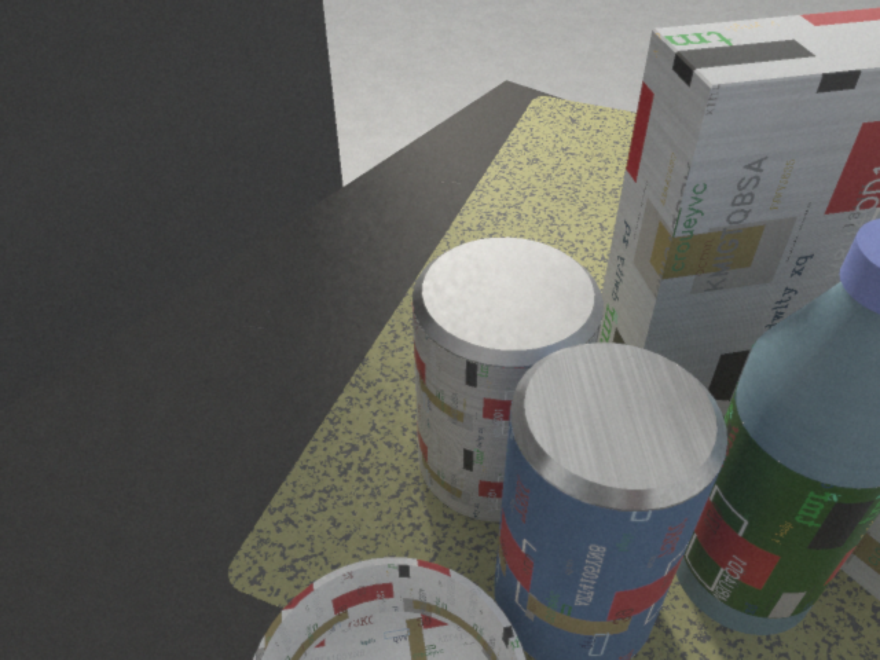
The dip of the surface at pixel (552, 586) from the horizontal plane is 90 deg.
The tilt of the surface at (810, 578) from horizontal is 90 deg.
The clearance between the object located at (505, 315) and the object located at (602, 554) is 6 mm.
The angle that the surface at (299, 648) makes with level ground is 85 deg.
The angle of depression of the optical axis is 44 deg.
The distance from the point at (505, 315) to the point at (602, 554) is 93 mm.
